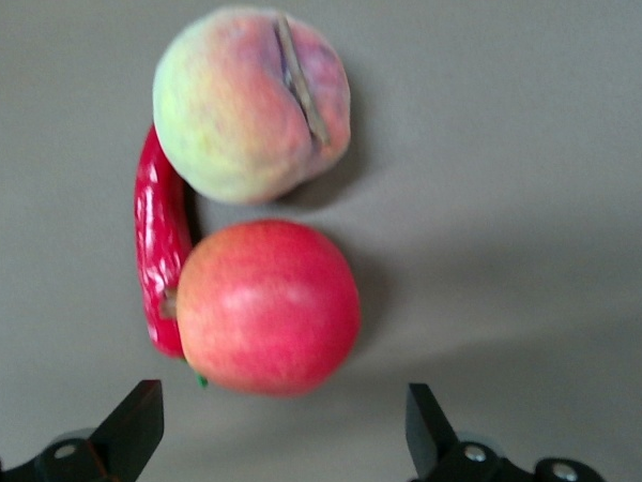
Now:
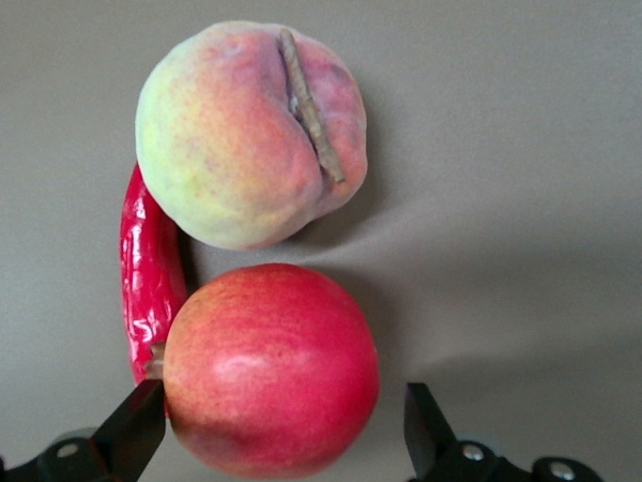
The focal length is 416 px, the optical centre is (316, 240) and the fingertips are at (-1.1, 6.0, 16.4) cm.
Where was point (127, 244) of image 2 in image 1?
[141, 203]
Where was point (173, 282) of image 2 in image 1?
[181, 238]
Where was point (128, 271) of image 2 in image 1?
[142, 227]
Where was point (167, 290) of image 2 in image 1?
[176, 245]
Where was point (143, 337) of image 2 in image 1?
[156, 286]
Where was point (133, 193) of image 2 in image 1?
[145, 158]
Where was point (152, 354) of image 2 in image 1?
[165, 296]
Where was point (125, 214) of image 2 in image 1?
[139, 177]
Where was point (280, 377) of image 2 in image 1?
[277, 304]
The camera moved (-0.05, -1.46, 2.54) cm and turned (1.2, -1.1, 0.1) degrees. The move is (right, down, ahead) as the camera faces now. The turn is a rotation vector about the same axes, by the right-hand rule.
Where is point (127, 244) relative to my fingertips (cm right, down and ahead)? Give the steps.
In image 1: (141, 203)
Lens distortion: small
Without the rotation = (141, 203) rotated by (-1.2, 1.1, -0.1) degrees = (151, 212)
Disparity in y = 212 - 244 = -32 px
Pixels from centre = 212 - 240 = -28 px
Depth = (focal length * move down - pixels from centre * move ahead) / disparity = (416 * (-1.46) - (-28) * 2.54) / (-32) = (-607.36 - (-71.12)) / (-32) = -536.24 / (-32) = 16.8 cm
Right of the camera = (x - centre x) * depth / focal length = (127 - 316) * 16.8 / 416 = -7.6 cm
Down from the camera = (y - centre y) * depth / focal length = (244 - 240) * 16.8 / 416 = 0.2 cm
Offset = (right, down, depth) - fingertips = (-7.6, 0.2, 16.8) - (-1.1, 6.0, 16.4) = (-6.5, -5.8, 0.4) cm
Would the fingertips close on that exact spot? no
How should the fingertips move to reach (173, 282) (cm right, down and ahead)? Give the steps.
In image 1: (181, 238)
Lens distortion: small
Without the rotation = (181, 238) rotated by (-1.2, 1.1, -0.1) degrees = (190, 247)
Disparity in y = 247 - 282 = -35 px
Pixels from centre = 247 - 240 = 7 px
Depth = (focal length * move down - pixels from centre * move ahead) / disparity = (416 * (-1.46) - 7 * 2.54) / (-35) = (-607.36 - 17.78) / (-35) = -625.14 / (-35) = 17.9 cm
Right of the camera = (x - centre x) * depth / focal length = (173 - 316) * 17.9 / 416 = -6.2 cm
Down from the camera = (y - centre y) * depth / focal length = (282 - 240) * 17.9 / 416 = 1.8 cm
Offset = (right, down, depth) - fingertips = (-6.2, 1.8, 17.9) - (-1.1, 6.0, 16.4) = (-5.1, -4.2, 1.5) cm
Would the fingertips close on that exact spot? no
